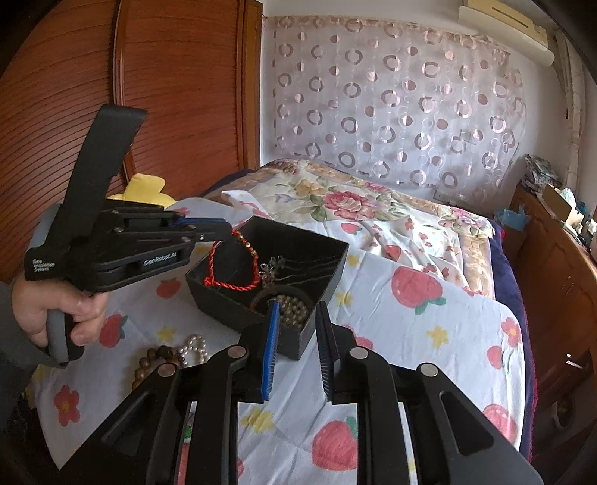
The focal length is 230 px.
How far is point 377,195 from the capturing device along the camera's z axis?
1.15 meters

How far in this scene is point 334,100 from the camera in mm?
1647

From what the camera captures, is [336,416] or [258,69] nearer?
[336,416]

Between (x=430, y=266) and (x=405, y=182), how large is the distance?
4.513 feet

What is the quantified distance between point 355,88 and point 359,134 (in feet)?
1.38

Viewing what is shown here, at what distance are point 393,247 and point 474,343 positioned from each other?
579mm

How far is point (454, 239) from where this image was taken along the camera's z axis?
2.805 feet

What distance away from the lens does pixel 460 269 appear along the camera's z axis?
0.69 m

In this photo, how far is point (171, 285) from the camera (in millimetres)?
267

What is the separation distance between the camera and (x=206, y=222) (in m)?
0.19

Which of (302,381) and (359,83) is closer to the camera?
(302,381)

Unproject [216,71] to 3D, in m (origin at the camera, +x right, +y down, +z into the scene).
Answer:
(-0.401, -0.891, 0.823)

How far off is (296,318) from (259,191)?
0.89 m

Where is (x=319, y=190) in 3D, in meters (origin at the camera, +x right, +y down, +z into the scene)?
(0.109, -0.305, 1.121)

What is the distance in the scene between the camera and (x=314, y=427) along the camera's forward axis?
14.9 cm

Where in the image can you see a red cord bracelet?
(231, 278)

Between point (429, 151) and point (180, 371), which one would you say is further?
point (429, 151)

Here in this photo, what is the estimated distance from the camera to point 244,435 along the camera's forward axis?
0.459 feet
